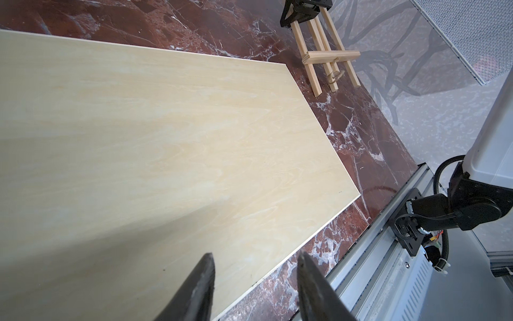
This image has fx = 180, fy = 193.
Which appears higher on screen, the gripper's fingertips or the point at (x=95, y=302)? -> The gripper's fingertips
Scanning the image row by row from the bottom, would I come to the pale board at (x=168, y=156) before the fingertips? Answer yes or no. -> No
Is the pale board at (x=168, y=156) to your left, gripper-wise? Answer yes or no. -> Yes
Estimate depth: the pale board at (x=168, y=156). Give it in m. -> 0.191
